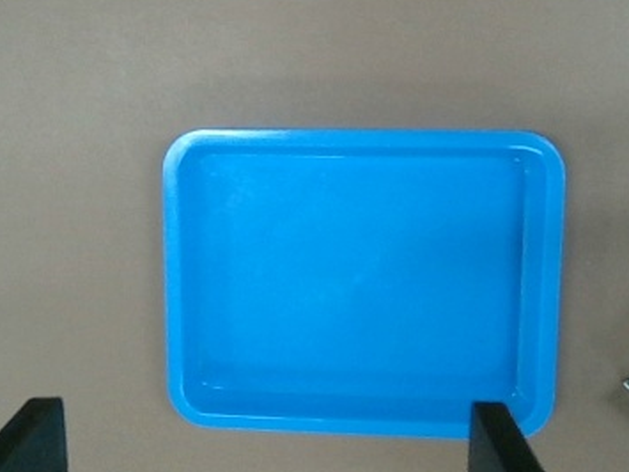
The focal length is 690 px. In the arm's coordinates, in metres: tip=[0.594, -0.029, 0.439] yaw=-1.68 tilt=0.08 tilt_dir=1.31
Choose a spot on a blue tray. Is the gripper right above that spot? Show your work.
Blue tray: pixel (365, 277)
Where the gripper would land: (337, 211)
Gap right in the image ~ 0.024 m
Gap up in the image ~ -0.060 m
Image right, in the arm's axes = (cos(yaw), sin(yaw)) = (cos(-1.68), sin(-1.68)) = (-0.109, -0.994)
Image up, in the arm's axes = (-sin(yaw), cos(yaw)) = (0.994, -0.109)
Move = gap right * image right + gap up * image up = 0.024 * (-0.109, -0.994) + (-0.060) * (0.994, -0.109) = (-0.062, -0.017) m
Goal = tip + move = (0.594, -0.029) + (-0.062, -0.017) = (0.532, -0.046) m
Length of the move = sqrt((-0.062)**2 + (-0.017)**2) = 0.064 m
Lined up (within 0.02 m)? 0.064 >= 0.02, so no
